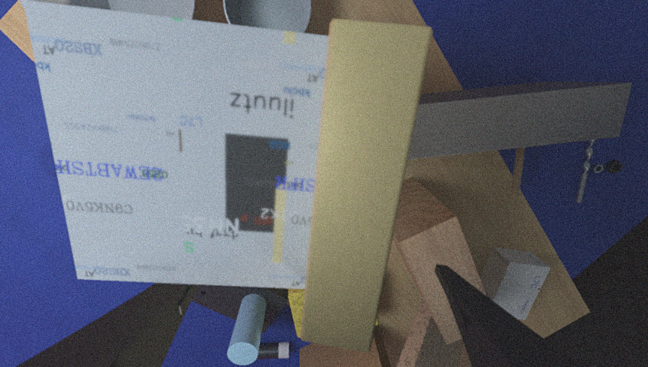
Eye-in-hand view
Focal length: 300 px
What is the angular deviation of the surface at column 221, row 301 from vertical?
Roughly 90 degrees.

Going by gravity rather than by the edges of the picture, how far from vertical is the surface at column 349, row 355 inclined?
Roughly 0 degrees.

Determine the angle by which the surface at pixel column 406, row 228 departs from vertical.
Roughly 0 degrees.

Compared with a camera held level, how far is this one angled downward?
Roughly 71 degrees.

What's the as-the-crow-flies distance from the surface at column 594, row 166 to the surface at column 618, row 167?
Roughly 2.7 centimeters.

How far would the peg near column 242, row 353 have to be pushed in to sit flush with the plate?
Roughly 6.7 centimeters.

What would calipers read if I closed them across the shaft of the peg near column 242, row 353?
Roughly 2.9 centimeters.

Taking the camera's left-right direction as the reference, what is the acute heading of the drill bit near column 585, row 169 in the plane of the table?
Roughly 85 degrees.

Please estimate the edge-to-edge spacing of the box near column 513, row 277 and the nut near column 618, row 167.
Roughly 12.1 centimeters.

